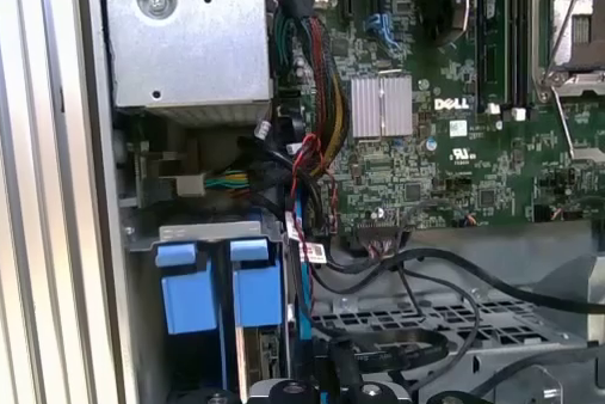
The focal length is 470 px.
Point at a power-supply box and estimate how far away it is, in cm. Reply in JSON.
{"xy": [189, 41], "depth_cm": 18.8}
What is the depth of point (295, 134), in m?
0.315
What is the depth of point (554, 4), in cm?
34.3
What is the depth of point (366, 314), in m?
0.361
